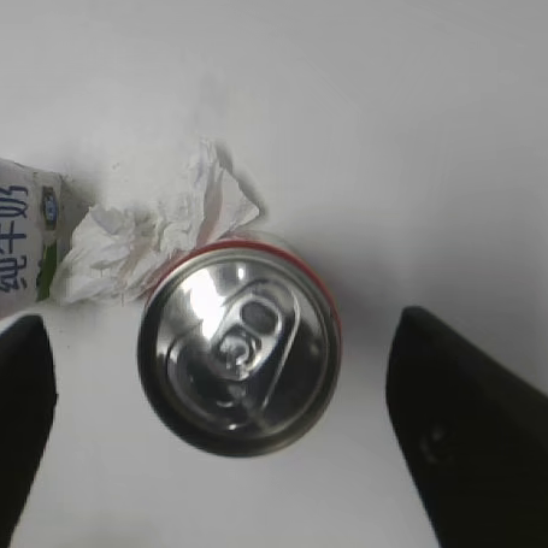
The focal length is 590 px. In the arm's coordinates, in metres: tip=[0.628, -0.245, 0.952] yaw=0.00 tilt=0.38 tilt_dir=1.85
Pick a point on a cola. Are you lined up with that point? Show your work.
Cola: pixel (241, 347)
Going straight down, the gripper lands at: (234, 327)
Error right in the picture ≈ 0.001 m
Error up in the picture ≈ -0.005 m
Picture right, in the arm's axes = (cos(yaw), sin(yaw)) = (cos(0.00), sin(0.00)) = (1.000, 0.000)
Picture up, in the arm's axes = (-sin(yaw), cos(yaw)) = (0.000, 1.000)
Move = error right × picture right + error up × picture up = 0.001 × (1.000, 0.000) + (-0.005) × (0.000, 1.000) = (0.001, -0.005) m
Target = tip + move = (0.628, -0.245) + (0.001, -0.005) = (0.629, -0.250) m
Length of the move = √(0.001² + (-0.005)²) = 0.005 m
Lined up (within 0.02 m)? 0.005 < 0.02, so yes
